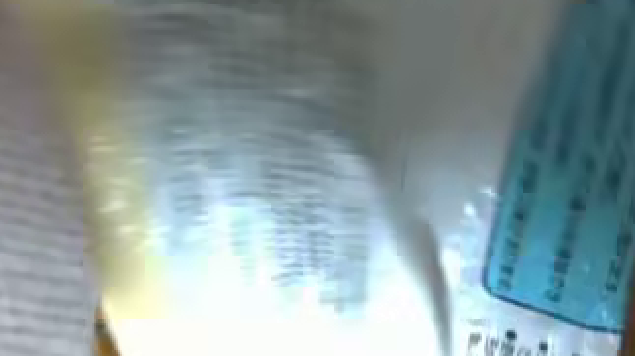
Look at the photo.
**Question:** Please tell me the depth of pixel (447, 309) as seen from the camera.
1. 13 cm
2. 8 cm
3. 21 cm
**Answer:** 1. 13 cm

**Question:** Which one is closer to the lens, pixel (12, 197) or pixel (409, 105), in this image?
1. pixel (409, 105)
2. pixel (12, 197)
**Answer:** 1. pixel (409, 105)

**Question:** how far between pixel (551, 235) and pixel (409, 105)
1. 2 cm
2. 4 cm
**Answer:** 2. 4 cm

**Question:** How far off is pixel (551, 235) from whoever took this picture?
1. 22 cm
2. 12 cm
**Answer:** 2. 12 cm

